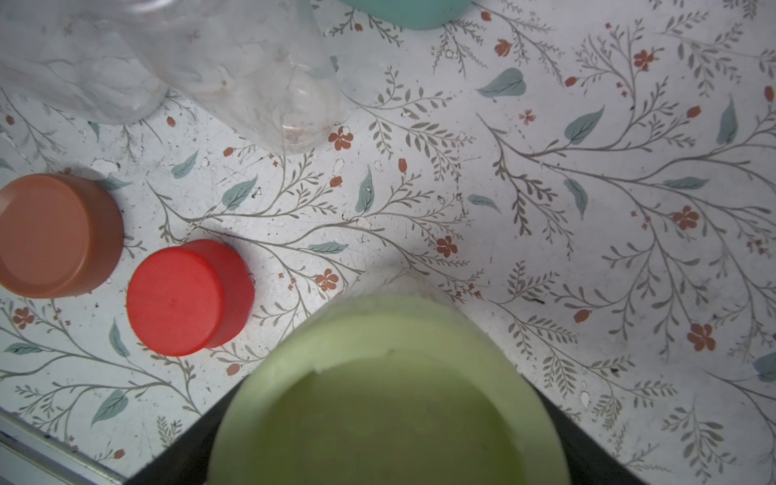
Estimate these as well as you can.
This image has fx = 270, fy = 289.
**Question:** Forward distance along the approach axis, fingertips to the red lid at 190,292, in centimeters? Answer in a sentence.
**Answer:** Measured along the approach axis, the fingertips are short of the red lid at 190,292 by 7.4 cm.

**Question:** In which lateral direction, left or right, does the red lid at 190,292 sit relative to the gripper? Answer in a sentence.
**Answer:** To grasp the red lid at 190,292, the jaws have to slide left.

